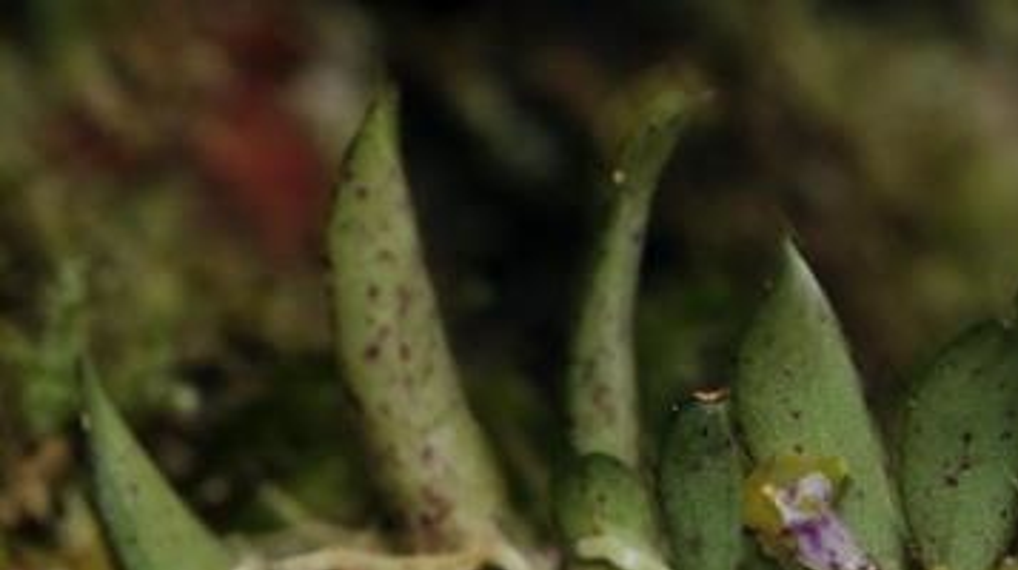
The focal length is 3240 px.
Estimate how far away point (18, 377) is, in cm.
15.3
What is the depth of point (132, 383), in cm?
16.2
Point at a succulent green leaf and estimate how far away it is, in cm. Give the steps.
Position in the image: (403, 349)
Edge pixels: (369, 109), (454, 548)
Size in pixels = sqrt((454 - 369)**2 + (548 - 109)**2) = 447 px
Physical size ~ 1.8 cm
Depth = focal length * physical size / size in pixels = 3240 * 1.8 / 447 = 13.0 cm
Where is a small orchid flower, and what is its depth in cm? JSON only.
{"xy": [805, 517], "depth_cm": 11.7}
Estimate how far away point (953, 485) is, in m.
0.118
